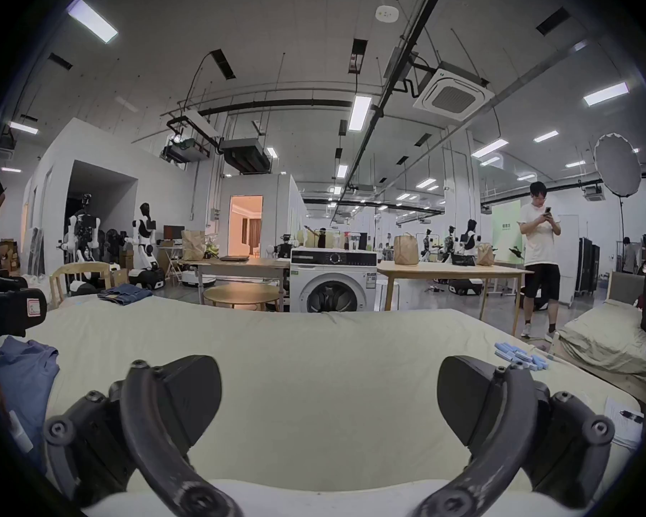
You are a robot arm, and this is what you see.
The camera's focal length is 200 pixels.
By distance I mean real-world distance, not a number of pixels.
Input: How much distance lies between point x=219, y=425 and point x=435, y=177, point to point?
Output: Straight line: 8698 millimeters.
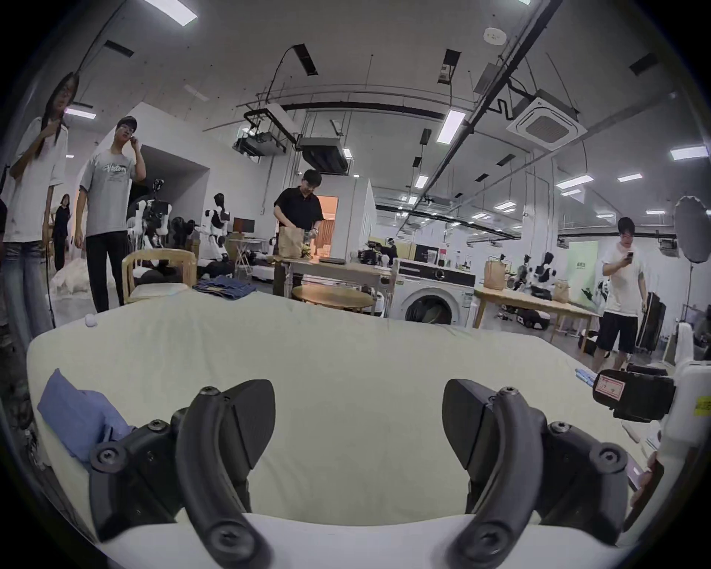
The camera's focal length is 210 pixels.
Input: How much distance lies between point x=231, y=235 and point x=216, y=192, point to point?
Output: Straight line: 1113 millimeters.
